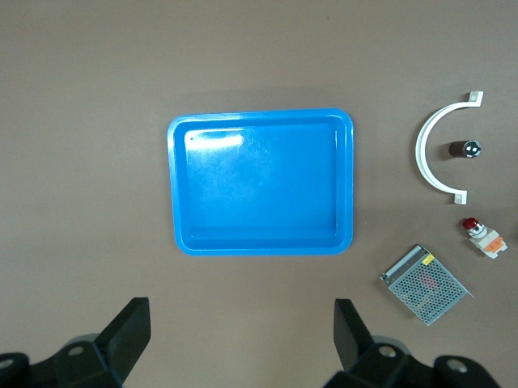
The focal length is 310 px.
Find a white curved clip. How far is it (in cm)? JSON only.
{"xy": [475, 96], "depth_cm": 53.2}
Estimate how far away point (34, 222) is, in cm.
64.4
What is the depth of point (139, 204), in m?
0.624
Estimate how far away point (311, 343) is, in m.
0.648
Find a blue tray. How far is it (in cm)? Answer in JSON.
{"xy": [261, 179], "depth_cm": 60.0}
